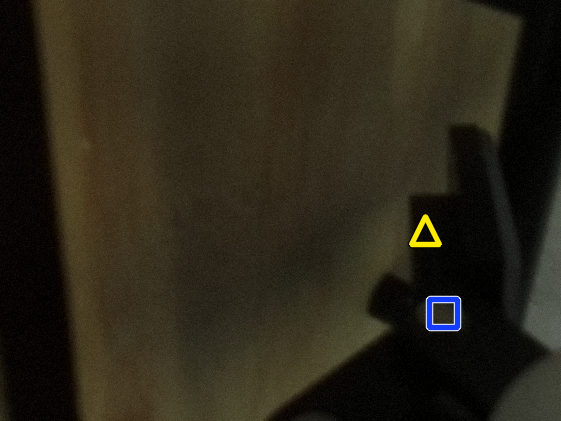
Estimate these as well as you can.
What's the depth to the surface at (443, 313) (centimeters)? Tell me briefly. The camera sees the surface at (443, 313) at a depth of 11 centimetres.
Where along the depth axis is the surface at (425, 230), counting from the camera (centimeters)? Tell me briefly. From the lens, the surface at (425, 230) is about 13 centimetres away.
